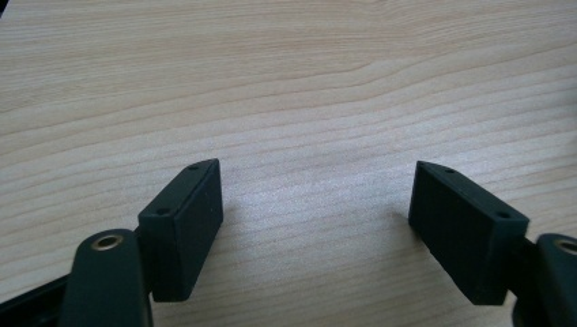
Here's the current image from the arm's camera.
[request] distance camera the point at (491, 149)
Report lengths in mm. Answer in JSON.
[reply] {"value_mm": 125}
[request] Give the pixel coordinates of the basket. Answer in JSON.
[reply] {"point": null}
[request] Is a desk in the frame? Answer in JSON.
[reply] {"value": true}
[request] Please report the distance between the lens and the point at (427, 75). Report lengths in mm. Answer in JSON.
[reply] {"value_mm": 144}
